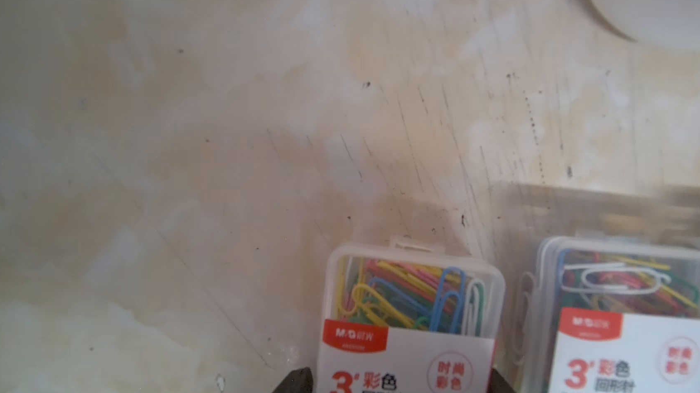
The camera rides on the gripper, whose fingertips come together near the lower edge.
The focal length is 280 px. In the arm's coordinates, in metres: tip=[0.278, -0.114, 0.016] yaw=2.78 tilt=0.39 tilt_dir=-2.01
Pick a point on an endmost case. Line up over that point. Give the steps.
Endmost case: pixel (408, 335)
Going straight down, the gripper lands at: (388, 387)
Error right in the image ~ 0.004 m
Error up in the image ~ 0.026 m
Image right, in the arm's axes = (cos(yaw), sin(yaw)) = (cos(2.78), sin(2.78)) = (-0.935, 0.354)
Image up, in the arm's axes = (-sin(yaw), cos(yaw)) = (-0.354, -0.935)
Move = error right * image right + error up * image up = 0.004 * (-0.935, 0.354) + 0.026 * (-0.354, -0.935) = (-0.013, -0.023) m
New position = tip + move = (0.278, -0.114) + (-0.013, -0.023) = (0.265, -0.137) m
Distance to move = sqrt((-0.013)**2 + (-0.023)**2) = 0.026 m
Lined up before moving (within 0.02 m)? 0.026 >= 0.02, so no
